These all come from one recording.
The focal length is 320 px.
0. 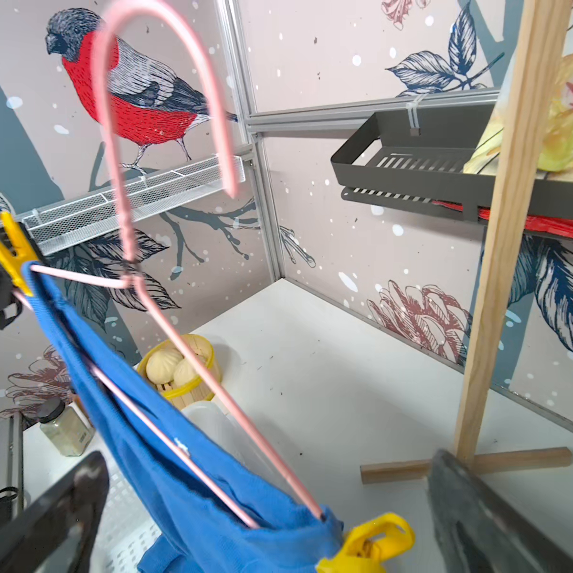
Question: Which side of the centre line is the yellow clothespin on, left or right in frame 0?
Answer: Left.

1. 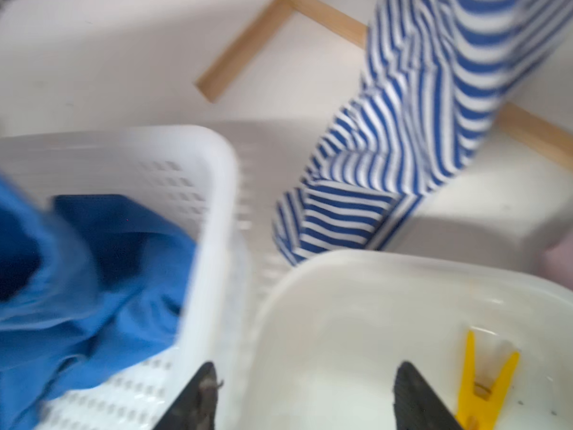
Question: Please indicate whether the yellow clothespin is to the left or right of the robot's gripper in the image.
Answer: Right.

